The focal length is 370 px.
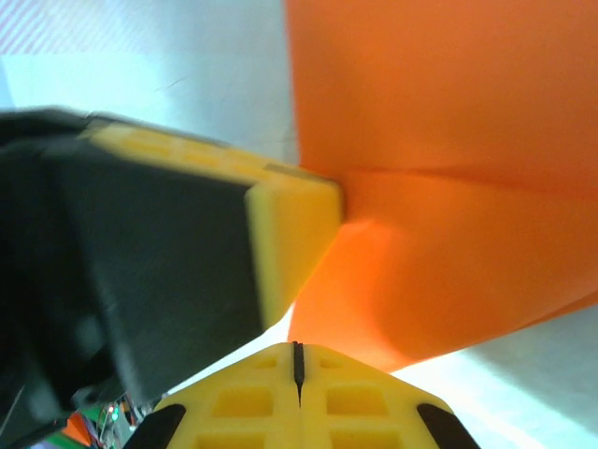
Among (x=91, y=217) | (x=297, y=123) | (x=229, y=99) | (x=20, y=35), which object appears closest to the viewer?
(x=91, y=217)

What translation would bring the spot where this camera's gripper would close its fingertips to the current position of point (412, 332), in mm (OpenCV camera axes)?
(32, -5, 10)

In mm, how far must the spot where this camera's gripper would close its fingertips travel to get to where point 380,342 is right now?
32

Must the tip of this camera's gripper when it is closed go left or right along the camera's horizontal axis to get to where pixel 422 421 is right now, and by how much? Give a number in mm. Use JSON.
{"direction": "right", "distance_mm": 19}

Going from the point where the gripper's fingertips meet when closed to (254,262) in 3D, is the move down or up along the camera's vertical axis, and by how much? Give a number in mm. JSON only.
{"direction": "up", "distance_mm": 27}

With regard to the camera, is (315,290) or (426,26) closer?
(426,26)

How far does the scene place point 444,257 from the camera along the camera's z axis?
0.292ft

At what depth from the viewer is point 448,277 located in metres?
0.090

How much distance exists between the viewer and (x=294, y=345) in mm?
88

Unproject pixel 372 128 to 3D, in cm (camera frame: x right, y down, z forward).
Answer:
(2.0, -2.5, 9.3)

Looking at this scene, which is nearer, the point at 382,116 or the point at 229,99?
the point at 382,116

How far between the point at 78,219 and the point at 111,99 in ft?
0.614

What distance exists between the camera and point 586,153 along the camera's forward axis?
0.063m

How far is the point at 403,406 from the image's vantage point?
62 mm

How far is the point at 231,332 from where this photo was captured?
8.4 centimetres

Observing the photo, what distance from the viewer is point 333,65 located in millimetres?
96

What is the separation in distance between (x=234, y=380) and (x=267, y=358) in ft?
0.037

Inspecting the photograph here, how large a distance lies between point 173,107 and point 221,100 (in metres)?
0.041

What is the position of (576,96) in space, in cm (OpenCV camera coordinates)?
(4.8, -2.2, 6.2)

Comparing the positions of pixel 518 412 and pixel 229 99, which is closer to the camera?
pixel 518 412

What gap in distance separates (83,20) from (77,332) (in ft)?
0.703

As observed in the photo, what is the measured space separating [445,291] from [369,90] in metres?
0.053

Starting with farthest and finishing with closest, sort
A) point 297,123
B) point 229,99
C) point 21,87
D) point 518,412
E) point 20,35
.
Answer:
point 21,87 > point 20,35 > point 229,99 > point 297,123 > point 518,412

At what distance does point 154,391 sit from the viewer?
3.24 inches

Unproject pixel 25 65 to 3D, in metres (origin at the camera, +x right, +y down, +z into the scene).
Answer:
(-0.269, -0.160, 0.363)

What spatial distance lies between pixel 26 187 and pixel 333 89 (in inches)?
2.89

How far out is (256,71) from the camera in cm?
11.8
